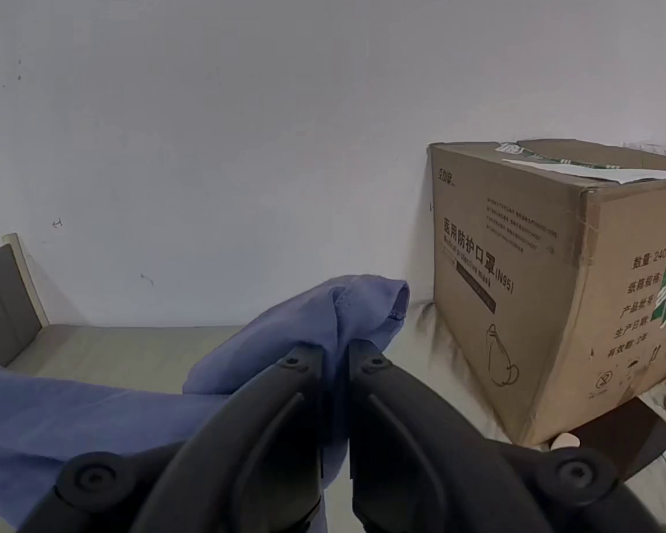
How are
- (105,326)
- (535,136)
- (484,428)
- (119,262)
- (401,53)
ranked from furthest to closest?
1. (105,326)
2. (119,262)
3. (535,136)
4. (401,53)
5. (484,428)

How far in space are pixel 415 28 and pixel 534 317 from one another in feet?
2.566

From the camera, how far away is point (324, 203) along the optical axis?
3.035 feet

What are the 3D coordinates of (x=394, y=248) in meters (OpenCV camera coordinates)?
(0.187, -0.052, 0.996)

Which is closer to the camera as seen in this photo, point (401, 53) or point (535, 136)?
point (401, 53)

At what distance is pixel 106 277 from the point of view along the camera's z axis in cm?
99.0

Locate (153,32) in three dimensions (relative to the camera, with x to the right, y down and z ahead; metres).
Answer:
(-0.524, -0.642, 0.680)

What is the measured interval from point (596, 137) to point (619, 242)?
2.780ft

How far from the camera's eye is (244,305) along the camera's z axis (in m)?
1.045

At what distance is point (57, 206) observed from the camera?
874mm

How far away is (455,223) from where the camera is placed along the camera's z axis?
778 mm

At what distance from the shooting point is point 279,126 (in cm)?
82.6

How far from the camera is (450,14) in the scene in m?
0.702

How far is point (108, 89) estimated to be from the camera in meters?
0.737

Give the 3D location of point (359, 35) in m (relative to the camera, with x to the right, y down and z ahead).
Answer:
(0.072, -0.611, 0.728)

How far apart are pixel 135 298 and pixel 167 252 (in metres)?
0.239

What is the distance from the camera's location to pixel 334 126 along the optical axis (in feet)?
2.736

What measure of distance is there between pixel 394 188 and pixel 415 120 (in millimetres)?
206

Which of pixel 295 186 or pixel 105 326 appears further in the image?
pixel 105 326

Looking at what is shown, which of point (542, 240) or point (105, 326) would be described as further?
point (105, 326)

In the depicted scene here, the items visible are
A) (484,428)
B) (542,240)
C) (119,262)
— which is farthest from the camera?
(119,262)

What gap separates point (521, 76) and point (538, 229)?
0.675 m

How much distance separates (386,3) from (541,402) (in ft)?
3.260
